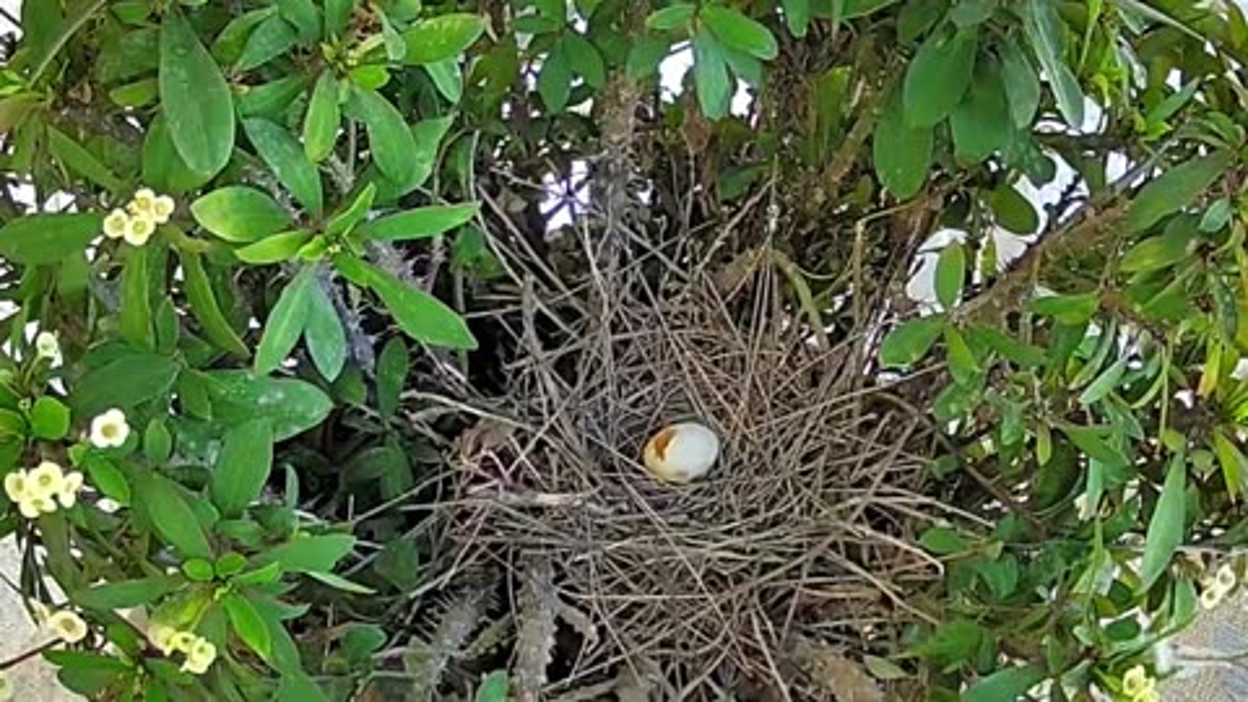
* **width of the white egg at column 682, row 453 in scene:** 2cm
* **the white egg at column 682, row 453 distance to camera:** 99cm
